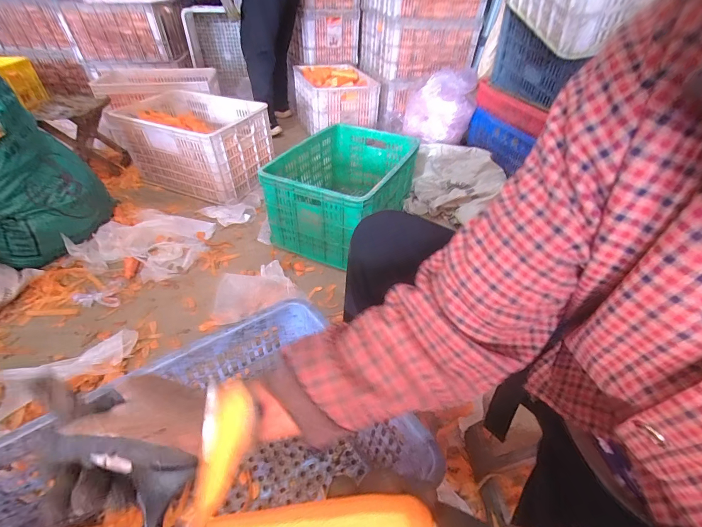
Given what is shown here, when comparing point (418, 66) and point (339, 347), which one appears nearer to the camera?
point (339, 347)

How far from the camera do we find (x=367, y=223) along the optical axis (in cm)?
45.8

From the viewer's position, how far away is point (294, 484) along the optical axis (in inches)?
11.21

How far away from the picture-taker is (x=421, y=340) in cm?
27.5

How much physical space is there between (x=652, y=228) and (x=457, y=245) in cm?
12.0

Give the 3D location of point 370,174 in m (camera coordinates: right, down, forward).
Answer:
(0.080, -0.359, 1.316)

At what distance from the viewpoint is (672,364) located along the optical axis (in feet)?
0.606

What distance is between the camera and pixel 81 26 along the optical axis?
180.6 centimetres

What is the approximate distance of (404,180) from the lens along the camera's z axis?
3.592 feet

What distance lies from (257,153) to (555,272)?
1.307 metres

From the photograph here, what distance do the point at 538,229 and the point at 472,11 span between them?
1852 mm

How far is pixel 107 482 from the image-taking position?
0.224 m

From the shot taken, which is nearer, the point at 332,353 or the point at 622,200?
the point at 622,200

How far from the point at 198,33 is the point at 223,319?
2.131 metres

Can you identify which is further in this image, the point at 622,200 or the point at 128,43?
the point at 128,43

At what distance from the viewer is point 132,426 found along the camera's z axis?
22.9cm

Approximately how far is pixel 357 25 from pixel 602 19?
4.824 feet

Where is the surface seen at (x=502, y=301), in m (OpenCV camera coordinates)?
(0.111, 0.027, 0.239)

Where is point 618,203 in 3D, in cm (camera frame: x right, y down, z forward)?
(14.8, -3.3, 18.1)

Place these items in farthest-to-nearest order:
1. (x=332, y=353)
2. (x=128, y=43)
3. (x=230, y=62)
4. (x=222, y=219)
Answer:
(x=230, y=62)
(x=128, y=43)
(x=222, y=219)
(x=332, y=353)

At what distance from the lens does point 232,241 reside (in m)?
1.112

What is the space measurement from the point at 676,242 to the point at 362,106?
5.520 ft

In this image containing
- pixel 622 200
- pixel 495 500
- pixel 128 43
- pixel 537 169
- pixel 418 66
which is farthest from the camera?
pixel 128 43
